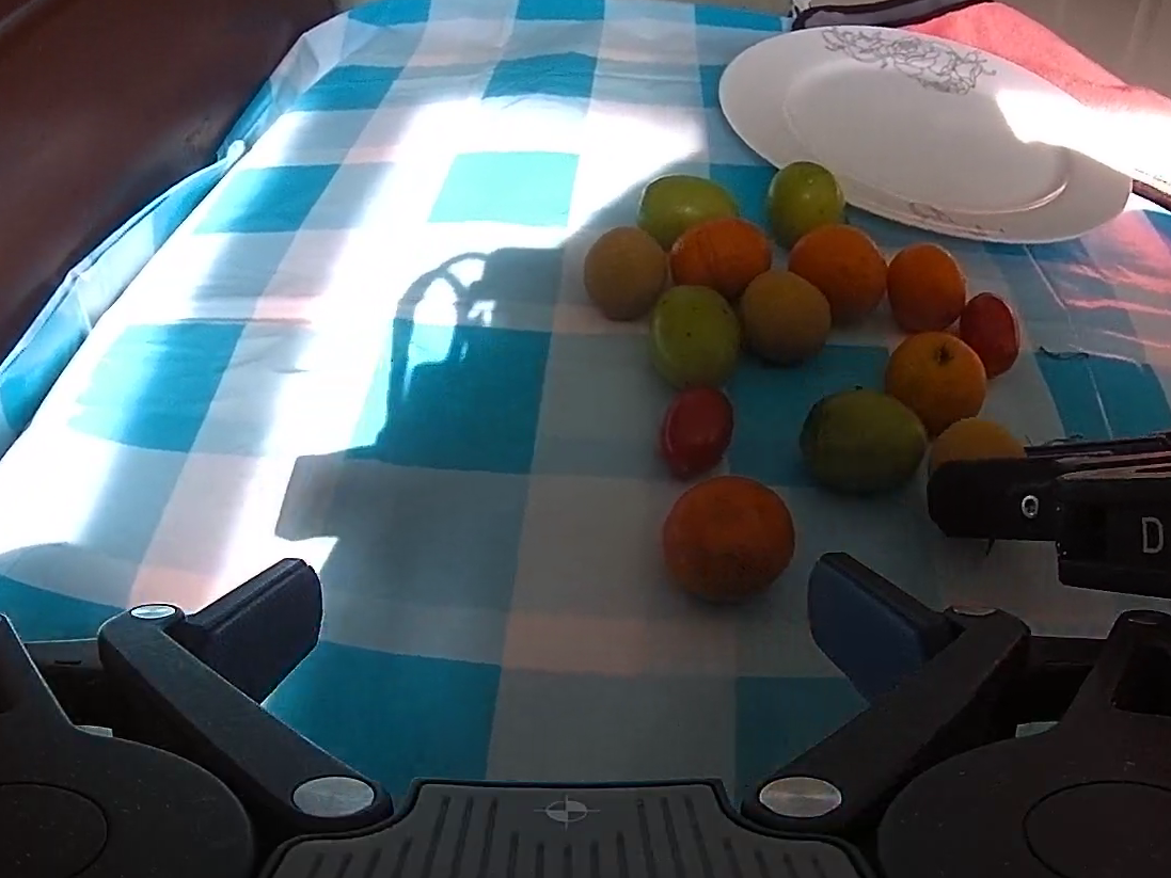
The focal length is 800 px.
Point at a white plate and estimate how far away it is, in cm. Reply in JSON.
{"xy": [908, 120], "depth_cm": 35.1}
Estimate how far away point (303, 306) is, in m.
0.276
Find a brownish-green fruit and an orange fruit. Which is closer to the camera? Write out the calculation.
Brownish-green fruit: pixel (623, 269), depth ≈ 25.2 cm
Orange fruit: pixel (725, 529), depth ≈ 18.1 cm
Depths: 18.1 < 25.2
Closer to the camera: orange fruit
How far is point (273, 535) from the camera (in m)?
0.210
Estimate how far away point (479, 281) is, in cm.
28.0
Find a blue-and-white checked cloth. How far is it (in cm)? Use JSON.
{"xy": [345, 351], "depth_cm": 25.8}
